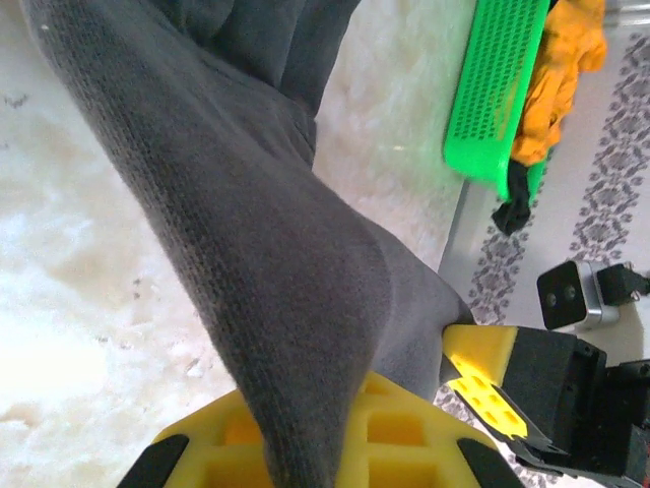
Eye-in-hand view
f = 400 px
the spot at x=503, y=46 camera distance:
498 mm
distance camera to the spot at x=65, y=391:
221 mm
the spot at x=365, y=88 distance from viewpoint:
383 mm
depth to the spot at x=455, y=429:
66 mm
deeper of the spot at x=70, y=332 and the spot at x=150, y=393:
The spot at x=150, y=393
